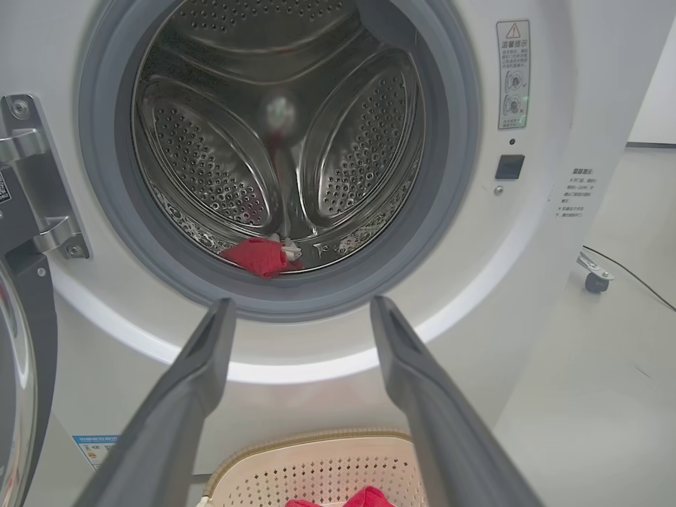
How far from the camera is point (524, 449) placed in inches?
24.16

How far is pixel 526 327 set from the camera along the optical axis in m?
0.39

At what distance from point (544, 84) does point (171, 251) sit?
32.9 centimetres

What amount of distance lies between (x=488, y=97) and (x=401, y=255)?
14.2 cm

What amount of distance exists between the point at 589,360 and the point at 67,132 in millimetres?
1106

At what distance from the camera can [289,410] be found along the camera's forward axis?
392 millimetres

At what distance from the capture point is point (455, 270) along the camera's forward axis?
0.35 meters

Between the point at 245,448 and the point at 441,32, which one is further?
the point at 245,448

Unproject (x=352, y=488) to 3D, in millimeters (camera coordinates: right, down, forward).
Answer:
(19, 304, 431)

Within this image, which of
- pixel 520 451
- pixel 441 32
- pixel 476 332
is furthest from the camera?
pixel 520 451

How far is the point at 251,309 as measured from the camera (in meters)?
0.34

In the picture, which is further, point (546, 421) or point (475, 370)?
point (546, 421)

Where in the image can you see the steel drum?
(212, 155)

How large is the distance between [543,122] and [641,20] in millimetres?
85

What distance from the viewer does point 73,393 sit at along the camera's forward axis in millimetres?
355

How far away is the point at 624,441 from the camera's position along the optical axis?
2.280 ft

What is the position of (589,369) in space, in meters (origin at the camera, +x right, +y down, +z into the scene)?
(0.595, 0.277, 0.859)

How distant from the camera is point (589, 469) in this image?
617 mm
